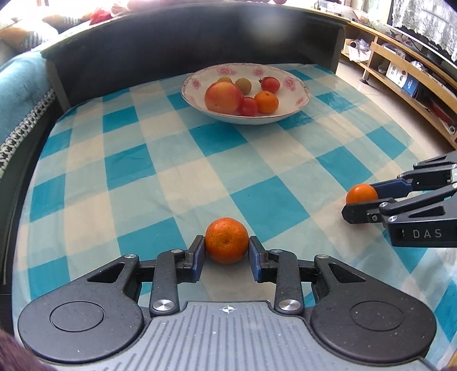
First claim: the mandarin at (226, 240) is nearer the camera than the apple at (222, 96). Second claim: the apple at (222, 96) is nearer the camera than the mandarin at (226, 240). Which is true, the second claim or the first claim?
The first claim.
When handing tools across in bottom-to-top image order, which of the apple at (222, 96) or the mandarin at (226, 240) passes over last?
The apple.
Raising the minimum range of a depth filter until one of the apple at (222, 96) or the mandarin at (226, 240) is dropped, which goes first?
The mandarin.
